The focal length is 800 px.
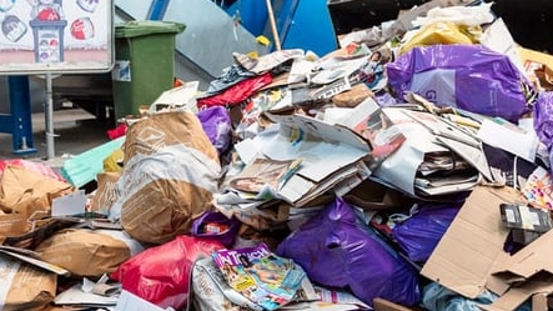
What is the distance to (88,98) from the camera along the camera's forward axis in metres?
6.59

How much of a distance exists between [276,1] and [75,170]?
4.19 meters

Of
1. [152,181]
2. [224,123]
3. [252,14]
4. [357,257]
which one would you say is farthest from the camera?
[252,14]

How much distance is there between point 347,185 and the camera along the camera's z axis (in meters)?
2.07

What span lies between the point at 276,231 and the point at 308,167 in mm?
280

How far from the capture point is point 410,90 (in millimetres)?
2766

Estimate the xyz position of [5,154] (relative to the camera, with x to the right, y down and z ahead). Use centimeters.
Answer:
(-186, -1, 531)

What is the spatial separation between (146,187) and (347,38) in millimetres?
1789

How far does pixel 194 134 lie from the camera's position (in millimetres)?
2589

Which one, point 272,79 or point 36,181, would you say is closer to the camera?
point 36,181

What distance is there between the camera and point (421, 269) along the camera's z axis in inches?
78.7

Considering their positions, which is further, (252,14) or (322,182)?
(252,14)

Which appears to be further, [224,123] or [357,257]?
[224,123]

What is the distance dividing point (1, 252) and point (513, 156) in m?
1.51

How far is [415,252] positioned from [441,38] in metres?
1.22

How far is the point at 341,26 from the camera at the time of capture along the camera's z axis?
5.05 meters

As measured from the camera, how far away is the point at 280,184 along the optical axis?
2.17m

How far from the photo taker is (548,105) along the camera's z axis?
96.6 inches

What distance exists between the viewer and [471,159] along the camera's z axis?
85.2 inches

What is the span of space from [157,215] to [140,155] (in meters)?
0.23

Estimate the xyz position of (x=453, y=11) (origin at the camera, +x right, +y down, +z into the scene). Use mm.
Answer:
(693, -568, 3342)

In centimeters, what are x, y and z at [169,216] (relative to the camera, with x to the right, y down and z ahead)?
(-33, 19, 240)

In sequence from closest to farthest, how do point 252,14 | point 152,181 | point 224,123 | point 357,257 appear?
point 357,257 < point 152,181 < point 224,123 < point 252,14
